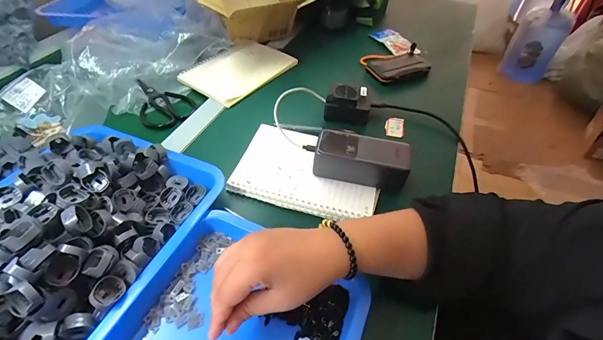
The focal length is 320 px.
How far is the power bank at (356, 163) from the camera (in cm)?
46.6
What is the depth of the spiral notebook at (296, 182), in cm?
47.1
